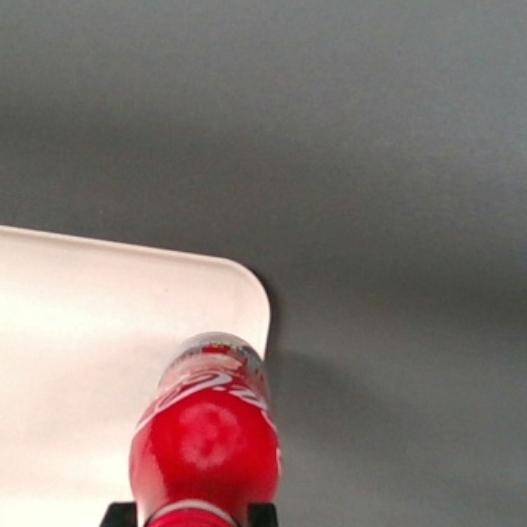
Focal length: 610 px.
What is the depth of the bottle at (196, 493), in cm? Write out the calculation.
Physical span ≈ 4.1 cm
Edge pixels: (131, 492), (274, 495)
Apparent span = √((274 − 131)² + (495 − 492)²) = 143 px
Depth = focal length × physical span ÷ apparent span = 610 × 4.1 ÷ 143 = 17.5 cm
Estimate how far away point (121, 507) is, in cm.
14.4
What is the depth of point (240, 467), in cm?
16.9
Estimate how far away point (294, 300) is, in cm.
37.9
